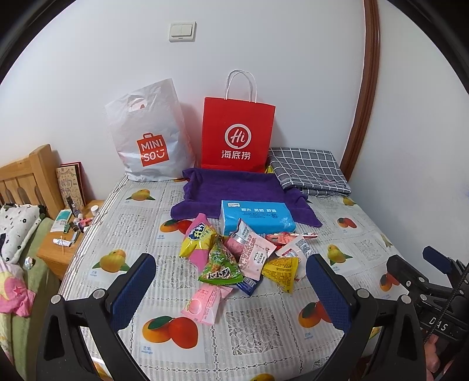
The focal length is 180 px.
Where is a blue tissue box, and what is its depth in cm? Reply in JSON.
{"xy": [256, 217], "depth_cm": 36.9}
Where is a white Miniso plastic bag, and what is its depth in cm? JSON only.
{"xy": [149, 137], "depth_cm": 47.3}
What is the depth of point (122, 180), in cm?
54.7
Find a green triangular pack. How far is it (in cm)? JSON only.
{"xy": [220, 269], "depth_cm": 26.5}
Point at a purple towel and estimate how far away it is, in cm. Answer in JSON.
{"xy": [231, 190], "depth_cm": 55.7}
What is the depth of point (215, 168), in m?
0.606
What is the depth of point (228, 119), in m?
0.513
